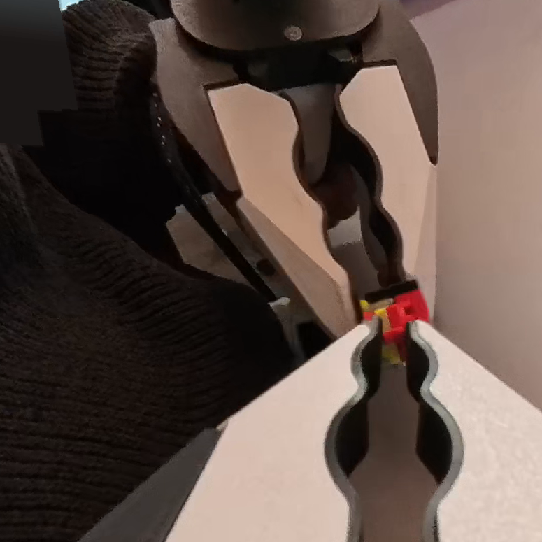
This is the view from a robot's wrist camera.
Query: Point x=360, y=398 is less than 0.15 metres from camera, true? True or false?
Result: True.
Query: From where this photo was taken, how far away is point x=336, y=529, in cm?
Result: 7.2 centimetres.
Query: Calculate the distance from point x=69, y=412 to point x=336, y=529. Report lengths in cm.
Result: 16.4 centimetres.
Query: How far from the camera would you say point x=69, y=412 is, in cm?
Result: 21.5 centimetres.
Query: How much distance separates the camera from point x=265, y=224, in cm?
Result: 18.5 centimetres.
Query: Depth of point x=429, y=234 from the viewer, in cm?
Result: 18.5 centimetres.
